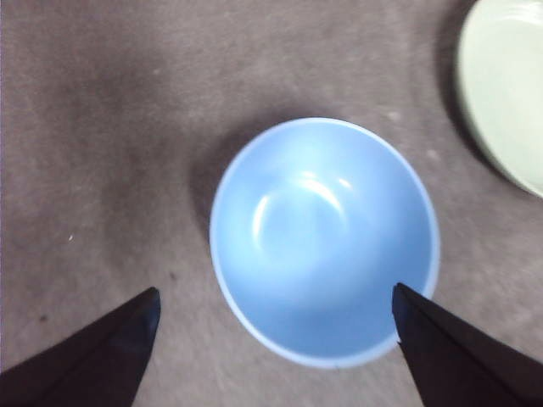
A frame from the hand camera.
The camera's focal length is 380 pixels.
The green plate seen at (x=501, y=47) lies ahead of the gripper tips, along the gripper axis, by 26.6 centimetres.
Measured along the approach axis, the fingertips are short of the blue bowl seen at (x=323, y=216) by 14.0 centimetres.
To line the gripper up with the green plate in its own frame, it must move 8.2 centimetres up.
Seen from the wrist camera, the blue bowl is offset from the fingertips by 3.1 centimetres right.
